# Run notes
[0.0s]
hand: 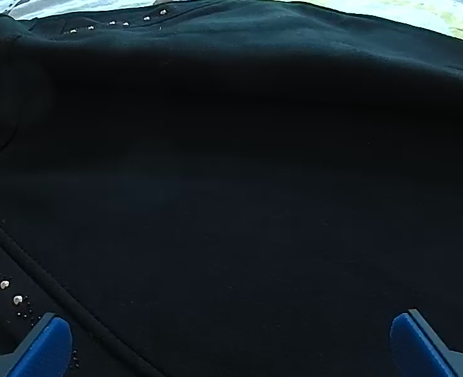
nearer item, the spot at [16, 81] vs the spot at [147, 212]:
The spot at [147, 212].
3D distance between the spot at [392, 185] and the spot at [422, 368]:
122 mm.
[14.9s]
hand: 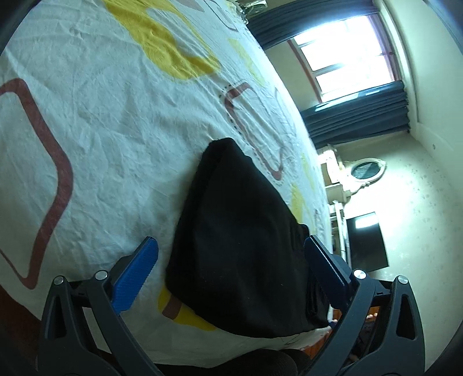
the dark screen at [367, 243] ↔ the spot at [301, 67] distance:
2871 mm.
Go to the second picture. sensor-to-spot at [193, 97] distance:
197 mm.
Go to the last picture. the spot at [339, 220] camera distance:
2057 mm.
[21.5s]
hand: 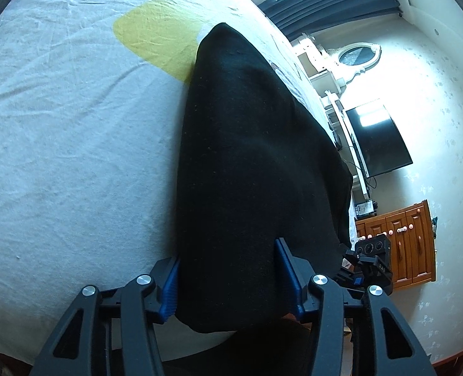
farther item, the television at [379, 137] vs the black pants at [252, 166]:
The television.
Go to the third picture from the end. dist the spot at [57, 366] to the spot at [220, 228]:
97 mm.
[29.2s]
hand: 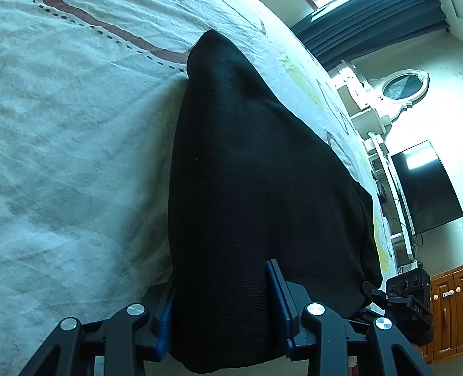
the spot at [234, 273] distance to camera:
92 mm.
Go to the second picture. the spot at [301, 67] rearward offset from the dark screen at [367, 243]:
744 mm.
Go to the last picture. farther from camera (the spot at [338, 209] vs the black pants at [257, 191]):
The spot at [338, 209].
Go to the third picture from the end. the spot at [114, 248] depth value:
85 mm.
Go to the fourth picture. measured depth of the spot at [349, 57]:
2504 mm.
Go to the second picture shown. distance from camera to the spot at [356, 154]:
2865 mm.
